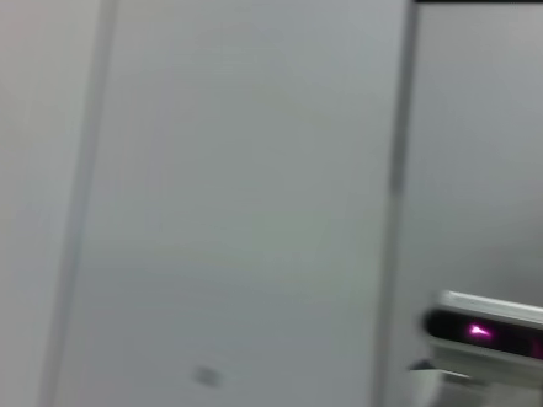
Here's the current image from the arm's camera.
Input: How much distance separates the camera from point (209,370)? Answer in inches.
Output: 33.0 in.
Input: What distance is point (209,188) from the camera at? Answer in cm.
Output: 87.9 cm.
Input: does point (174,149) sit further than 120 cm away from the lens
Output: No.
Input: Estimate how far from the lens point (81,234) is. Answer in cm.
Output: 87.4 cm.
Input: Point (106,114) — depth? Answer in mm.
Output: 903 mm.
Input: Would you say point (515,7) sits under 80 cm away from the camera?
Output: No.
